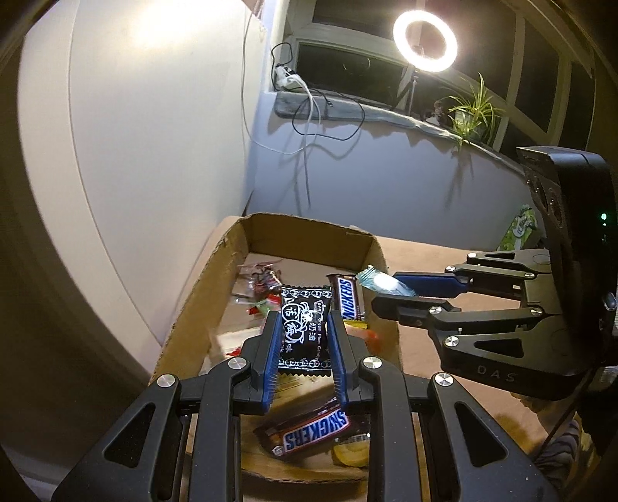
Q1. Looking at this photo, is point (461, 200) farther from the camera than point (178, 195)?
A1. yes

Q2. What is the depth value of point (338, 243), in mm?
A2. about 291 millimeters

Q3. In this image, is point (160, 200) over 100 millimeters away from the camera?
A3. yes

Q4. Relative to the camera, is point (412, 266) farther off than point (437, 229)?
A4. no

